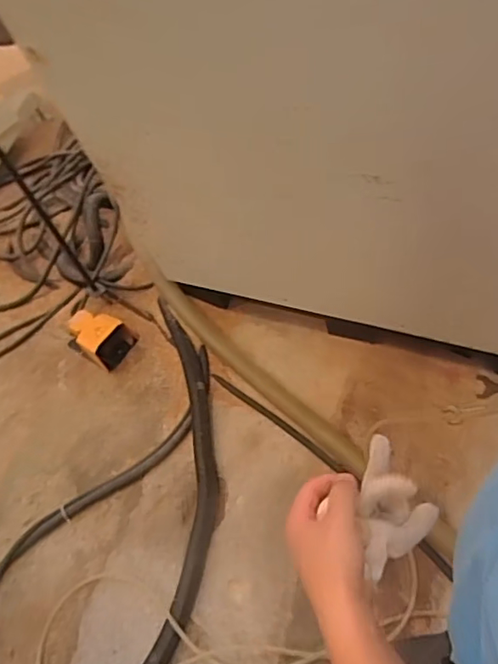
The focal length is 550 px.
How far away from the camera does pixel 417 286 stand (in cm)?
128.9

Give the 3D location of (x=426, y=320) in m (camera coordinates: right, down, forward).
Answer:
(0.464, -0.029, 1.381)

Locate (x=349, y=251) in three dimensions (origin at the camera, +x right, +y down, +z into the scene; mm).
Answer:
(240, -188, 1256)

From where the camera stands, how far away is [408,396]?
1571mm

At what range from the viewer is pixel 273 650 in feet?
4.356

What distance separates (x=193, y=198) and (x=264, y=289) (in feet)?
1.168

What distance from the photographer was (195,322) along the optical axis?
5.752 feet

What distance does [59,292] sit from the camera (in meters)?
1.930

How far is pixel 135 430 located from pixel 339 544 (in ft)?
4.296

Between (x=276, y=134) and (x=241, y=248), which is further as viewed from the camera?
(x=241, y=248)

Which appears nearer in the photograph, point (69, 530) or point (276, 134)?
point (276, 134)

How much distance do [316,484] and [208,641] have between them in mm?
1057

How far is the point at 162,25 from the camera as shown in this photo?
101.9cm

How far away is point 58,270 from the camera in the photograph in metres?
1.898

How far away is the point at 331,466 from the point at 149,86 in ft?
3.464

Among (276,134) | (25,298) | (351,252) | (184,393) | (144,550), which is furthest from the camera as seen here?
(25,298)

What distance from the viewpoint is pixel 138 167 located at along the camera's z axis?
1.280 m

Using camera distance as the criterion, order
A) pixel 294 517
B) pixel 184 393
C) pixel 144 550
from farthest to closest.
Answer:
pixel 184 393, pixel 144 550, pixel 294 517

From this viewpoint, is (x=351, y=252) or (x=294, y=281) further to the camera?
(x=294, y=281)

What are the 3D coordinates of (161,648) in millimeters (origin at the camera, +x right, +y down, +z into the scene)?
(-201, 767, 1385)

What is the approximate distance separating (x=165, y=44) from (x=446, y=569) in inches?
52.84

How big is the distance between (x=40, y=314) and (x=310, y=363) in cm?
92.8

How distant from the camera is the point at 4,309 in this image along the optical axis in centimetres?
197.0
